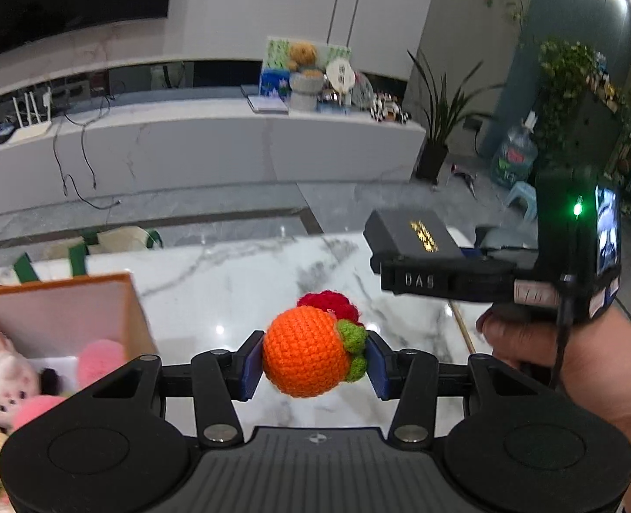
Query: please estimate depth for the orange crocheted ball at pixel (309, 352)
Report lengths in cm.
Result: Estimated at 12.0 centimeters.
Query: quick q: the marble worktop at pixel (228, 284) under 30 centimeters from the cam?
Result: no
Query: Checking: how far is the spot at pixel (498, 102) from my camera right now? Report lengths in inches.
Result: Depth: 68.9 inches.
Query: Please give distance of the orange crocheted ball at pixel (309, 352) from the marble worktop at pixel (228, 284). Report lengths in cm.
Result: It's about 29.3 centimeters.
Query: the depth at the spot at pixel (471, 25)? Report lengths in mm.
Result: The depth is 1316 millimeters.
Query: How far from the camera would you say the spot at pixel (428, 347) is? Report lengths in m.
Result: I'd say 0.371 meters.
